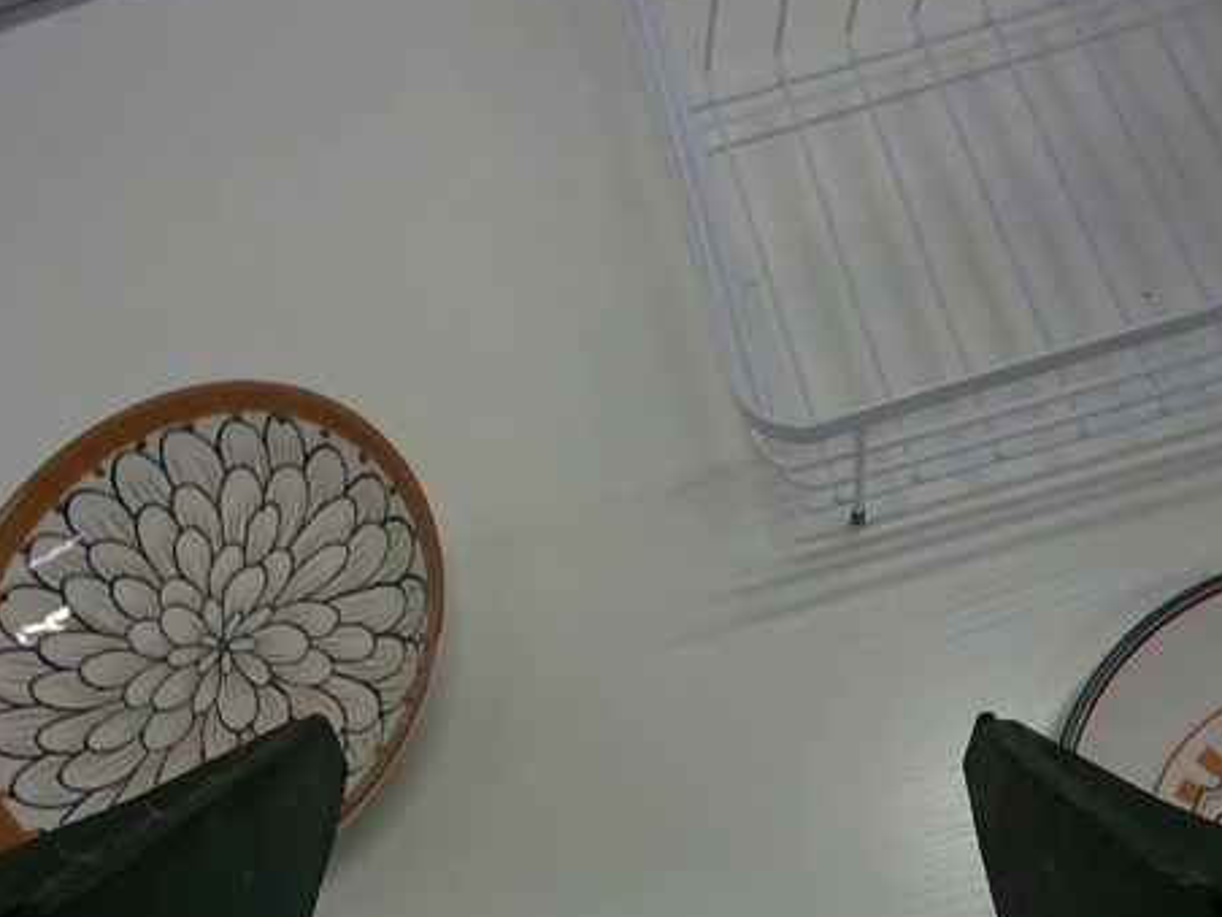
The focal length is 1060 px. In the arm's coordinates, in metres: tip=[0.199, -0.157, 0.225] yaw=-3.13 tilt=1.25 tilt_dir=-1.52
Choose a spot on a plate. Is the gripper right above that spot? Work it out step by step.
Plate: at (214, 572)
Spot straight below the gripper: (754, 911)
Offset right in the image ≈ -0.214 m
Offset up in the image ≈ 0.135 m
Image right, in the arm's axes = (cos(yaw), sin(yaw)) = (cos(-3.13), sin(-3.13)) = (-1.000, -0.012)
Image up, in the arm's axes = (-sin(yaw), cos(yaw)) = (0.012, -1.000)
Move = offset right × image right + offset up × image up = -0.214 × (-1.000, -0.012) + 0.135 × (0.012, -1.000) = (0.216, -0.132) m
New position = tip + move = (0.199, -0.157) + (0.216, -0.132) = (0.415, -0.289) m
Length of the move = √(0.216² + (-0.132)²) = 0.253 m
Lined up (within 0.02 m)? 0.253 ≥ 0.02, so no
